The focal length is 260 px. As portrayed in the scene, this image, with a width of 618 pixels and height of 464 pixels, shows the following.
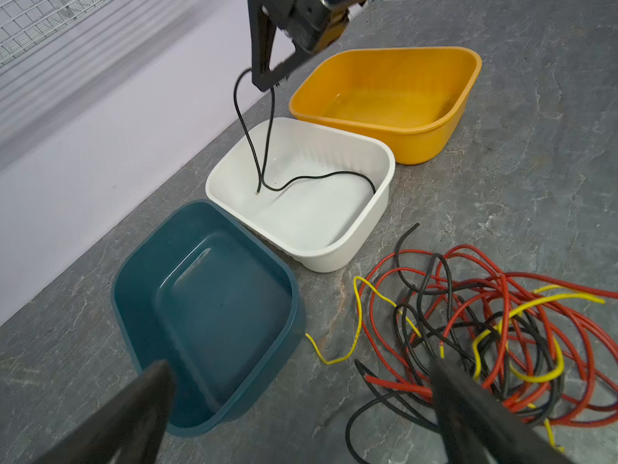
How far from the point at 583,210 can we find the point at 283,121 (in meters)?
0.36

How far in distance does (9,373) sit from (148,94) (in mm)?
487

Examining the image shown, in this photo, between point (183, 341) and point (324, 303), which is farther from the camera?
point (183, 341)

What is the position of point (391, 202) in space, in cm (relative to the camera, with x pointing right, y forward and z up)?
(10.4, 33.8, 3.5)

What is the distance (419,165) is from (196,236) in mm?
329

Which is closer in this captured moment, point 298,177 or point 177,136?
point 298,177

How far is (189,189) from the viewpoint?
1.607 feet

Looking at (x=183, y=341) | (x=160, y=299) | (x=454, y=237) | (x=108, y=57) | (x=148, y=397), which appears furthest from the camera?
(x=108, y=57)

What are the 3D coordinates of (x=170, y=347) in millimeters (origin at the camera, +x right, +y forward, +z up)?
(-168, 309, -130)

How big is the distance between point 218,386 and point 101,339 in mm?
222

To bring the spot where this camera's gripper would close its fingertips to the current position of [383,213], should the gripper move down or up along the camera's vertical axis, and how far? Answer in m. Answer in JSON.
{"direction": "up", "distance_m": 0.071}

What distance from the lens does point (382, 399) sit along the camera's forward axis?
0.23m

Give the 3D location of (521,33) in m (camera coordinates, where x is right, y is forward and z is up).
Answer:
(0.342, 0.435, 0.301)

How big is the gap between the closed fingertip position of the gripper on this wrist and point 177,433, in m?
0.18

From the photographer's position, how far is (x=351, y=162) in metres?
0.36

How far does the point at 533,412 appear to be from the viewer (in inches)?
7.45

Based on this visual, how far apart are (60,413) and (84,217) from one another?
0.32 meters

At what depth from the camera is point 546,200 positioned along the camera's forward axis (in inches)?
11.15

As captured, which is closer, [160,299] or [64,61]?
[160,299]

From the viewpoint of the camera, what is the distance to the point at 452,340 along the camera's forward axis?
242mm

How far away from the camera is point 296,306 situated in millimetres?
230

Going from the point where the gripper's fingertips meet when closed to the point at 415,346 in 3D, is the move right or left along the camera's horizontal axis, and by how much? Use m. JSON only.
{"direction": "right", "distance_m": 0.101}

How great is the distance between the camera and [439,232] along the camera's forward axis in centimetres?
29.9

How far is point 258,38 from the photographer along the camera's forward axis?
0.660 ft

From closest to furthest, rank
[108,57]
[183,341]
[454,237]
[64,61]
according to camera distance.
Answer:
[454,237] → [183,341] → [64,61] → [108,57]

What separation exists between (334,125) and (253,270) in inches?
8.32

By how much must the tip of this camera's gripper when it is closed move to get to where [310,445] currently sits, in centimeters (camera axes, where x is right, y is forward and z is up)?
(0.6, 13.8, -12.5)
